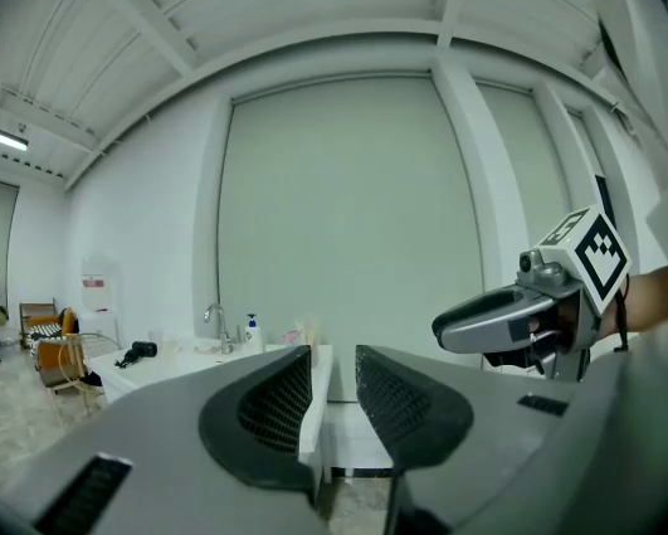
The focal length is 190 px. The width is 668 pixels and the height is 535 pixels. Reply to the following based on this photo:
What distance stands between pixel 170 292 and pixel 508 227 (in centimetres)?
195.2

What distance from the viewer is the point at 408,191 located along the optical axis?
996 mm

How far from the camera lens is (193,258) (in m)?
0.961

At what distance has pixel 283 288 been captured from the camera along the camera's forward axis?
3.423ft

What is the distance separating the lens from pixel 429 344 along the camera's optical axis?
0.940 m

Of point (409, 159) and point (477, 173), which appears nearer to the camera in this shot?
point (477, 173)

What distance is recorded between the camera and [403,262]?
3.217 ft

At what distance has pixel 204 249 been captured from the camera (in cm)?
104.6

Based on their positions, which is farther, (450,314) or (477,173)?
(477,173)

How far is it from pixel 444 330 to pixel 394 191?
1.009m

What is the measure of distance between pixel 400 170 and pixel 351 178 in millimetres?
299

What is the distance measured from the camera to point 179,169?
1019 millimetres

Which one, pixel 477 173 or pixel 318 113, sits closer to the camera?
pixel 477 173

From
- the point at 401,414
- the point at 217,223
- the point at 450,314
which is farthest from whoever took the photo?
the point at 217,223

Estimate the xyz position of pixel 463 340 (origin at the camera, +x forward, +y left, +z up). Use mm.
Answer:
(138, -108, -63)

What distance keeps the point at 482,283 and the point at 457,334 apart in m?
1.069

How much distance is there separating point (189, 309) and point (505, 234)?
1.750 m

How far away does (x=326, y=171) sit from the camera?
1.057 metres

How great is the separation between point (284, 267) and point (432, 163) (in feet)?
3.560

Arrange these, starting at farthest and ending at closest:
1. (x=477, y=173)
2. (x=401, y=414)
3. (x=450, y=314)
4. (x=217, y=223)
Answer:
(x=217, y=223), (x=477, y=173), (x=450, y=314), (x=401, y=414)

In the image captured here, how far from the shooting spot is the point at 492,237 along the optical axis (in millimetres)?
808

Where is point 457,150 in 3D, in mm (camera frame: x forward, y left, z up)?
(969, -801, 746)

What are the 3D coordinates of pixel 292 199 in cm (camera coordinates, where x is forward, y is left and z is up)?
(107.0, 24.8, 40.2)
